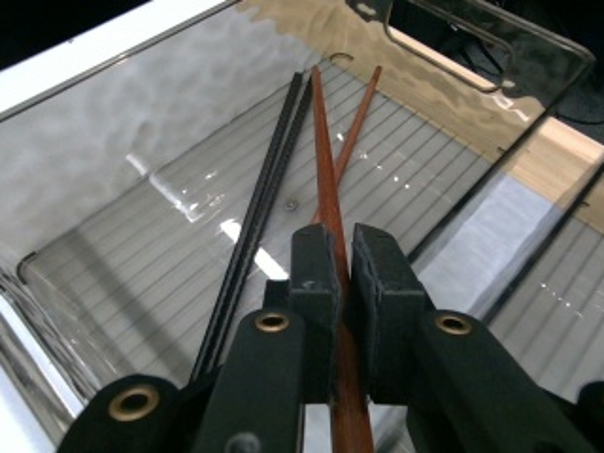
In this image, the depth of pixel x=427, y=216 is roughly 23.2 cm.
From pixel x=40, y=100 to pixel x=376, y=151 it is 17.7 cm.
From the lens, pixel x=40, y=100 is about 16.7 cm away.
Measured from the camera, pixel x=246, y=401 is 5.2 cm away.
From the viewpoint of this photo, pixel x=376, y=151 is 25.5 cm away.
Measured from the camera, the farther of pixel x=46, y=216 and pixel x=469, y=70 is pixel x=469, y=70.
